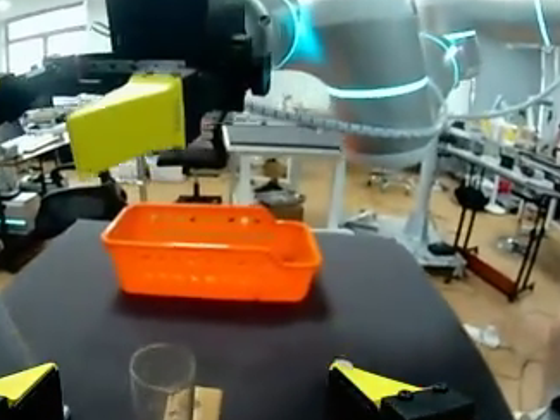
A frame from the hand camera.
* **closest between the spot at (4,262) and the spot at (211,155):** the spot at (4,262)
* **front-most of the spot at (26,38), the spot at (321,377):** the spot at (321,377)
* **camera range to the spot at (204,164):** 2.52 metres
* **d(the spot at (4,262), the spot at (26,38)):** 4.60 metres
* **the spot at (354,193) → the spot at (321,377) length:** 3.51 metres
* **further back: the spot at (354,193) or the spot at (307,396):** the spot at (354,193)
